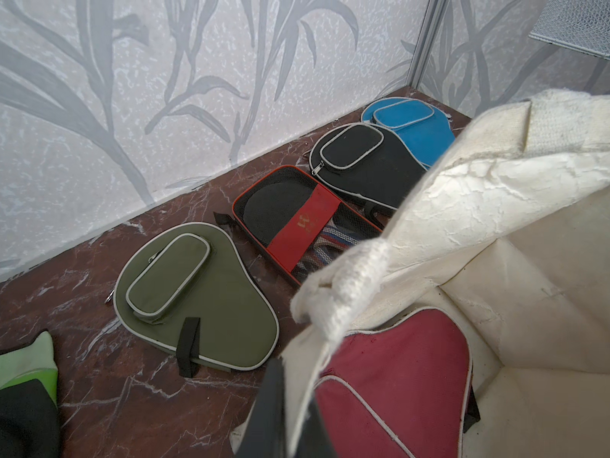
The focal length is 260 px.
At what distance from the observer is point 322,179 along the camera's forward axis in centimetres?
52.4

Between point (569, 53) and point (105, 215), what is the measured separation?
98.3cm

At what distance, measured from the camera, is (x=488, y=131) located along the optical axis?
0.419ft

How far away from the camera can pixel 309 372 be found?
7.5cm

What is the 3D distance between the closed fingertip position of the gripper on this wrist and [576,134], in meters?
0.179

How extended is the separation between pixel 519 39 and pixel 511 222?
25.45 inches

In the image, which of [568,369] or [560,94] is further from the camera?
[568,369]

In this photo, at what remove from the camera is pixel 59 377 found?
33.4 centimetres

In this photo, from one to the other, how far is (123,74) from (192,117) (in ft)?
0.416

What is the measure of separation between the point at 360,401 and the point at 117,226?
20.07 inches

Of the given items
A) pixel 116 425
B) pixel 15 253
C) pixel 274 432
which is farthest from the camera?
pixel 15 253

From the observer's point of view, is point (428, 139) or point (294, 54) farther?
point (428, 139)

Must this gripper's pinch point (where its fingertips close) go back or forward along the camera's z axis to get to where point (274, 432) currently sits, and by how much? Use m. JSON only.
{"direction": "back", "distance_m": 0.032}

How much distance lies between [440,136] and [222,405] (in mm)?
632

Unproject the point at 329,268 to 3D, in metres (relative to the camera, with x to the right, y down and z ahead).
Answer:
(0.008, 0.013, 0.092)

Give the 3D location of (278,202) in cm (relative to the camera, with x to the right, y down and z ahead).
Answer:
(-5.3, -4.6, 48.1)

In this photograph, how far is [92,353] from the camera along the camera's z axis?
353 millimetres

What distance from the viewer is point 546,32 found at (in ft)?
1.592

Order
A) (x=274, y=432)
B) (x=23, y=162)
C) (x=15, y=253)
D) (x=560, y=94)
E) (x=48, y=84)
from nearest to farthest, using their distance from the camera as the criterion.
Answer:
(x=274, y=432) → (x=560, y=94) → (x=48, y=84) → (x=23, y=162) → (x=15, y=253)

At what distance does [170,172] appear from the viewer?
0.525 m

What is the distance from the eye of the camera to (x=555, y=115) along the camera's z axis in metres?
0.127

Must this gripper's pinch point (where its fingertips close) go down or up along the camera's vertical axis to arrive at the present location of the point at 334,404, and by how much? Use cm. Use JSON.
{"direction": "down", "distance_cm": 13.0}

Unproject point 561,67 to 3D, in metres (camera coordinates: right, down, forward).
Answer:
(0.527, -0.313, 0.570)

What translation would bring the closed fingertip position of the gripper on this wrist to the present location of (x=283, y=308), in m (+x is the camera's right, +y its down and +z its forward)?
(-0.028, 0.066, 0.306)

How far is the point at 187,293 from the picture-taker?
15.57 inches

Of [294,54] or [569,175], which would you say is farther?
[294,54]

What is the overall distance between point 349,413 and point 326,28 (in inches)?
25.47
